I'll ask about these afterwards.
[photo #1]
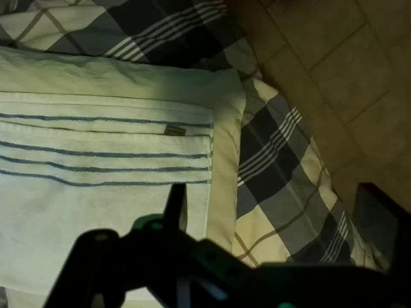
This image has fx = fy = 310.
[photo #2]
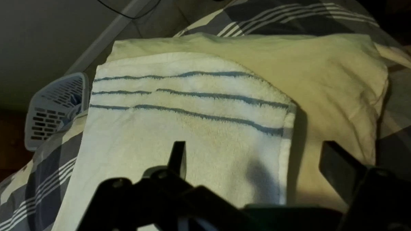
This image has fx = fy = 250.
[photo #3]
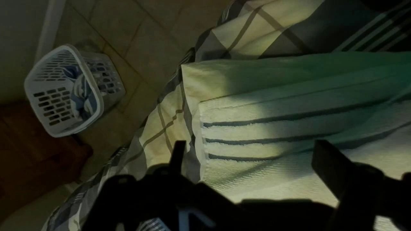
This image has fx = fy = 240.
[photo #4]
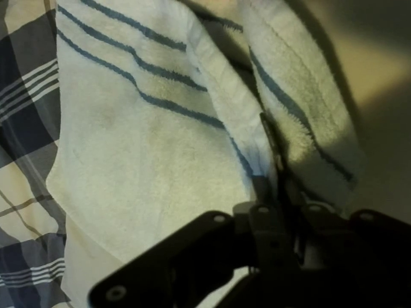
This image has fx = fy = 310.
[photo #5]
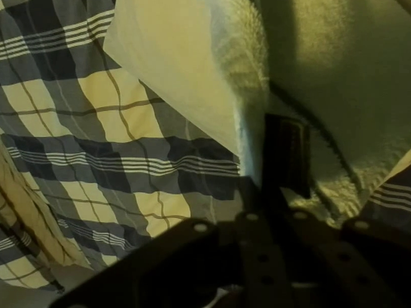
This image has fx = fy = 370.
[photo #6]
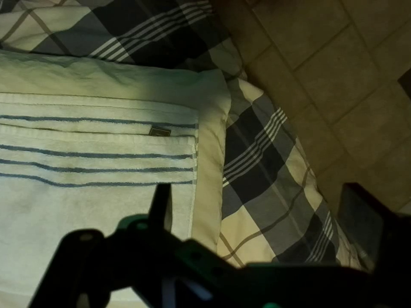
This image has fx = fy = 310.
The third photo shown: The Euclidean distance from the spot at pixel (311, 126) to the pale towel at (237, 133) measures 8 cm.
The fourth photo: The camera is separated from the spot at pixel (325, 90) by 17 cm.
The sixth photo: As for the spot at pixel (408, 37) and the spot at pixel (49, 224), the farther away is the spot at pixel (408, 37).
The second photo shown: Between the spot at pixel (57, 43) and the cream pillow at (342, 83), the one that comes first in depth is the cream pillow at (342, 83).
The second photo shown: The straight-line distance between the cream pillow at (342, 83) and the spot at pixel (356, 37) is 7 cm.
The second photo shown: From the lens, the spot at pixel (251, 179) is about 23 cm away.
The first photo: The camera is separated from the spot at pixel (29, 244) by 55 cm.
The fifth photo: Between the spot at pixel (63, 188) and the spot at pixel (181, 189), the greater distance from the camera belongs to the spot at pixel (63, 188).
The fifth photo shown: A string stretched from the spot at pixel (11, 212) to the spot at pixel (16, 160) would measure 21 cm.
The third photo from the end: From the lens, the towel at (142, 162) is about 31 cm away.
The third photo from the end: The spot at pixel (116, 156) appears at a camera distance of 34 cm.
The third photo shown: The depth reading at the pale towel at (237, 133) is 29 cm.
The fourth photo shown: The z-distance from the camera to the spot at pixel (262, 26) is 17 cm.
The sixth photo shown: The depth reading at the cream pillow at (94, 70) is 49 cm.
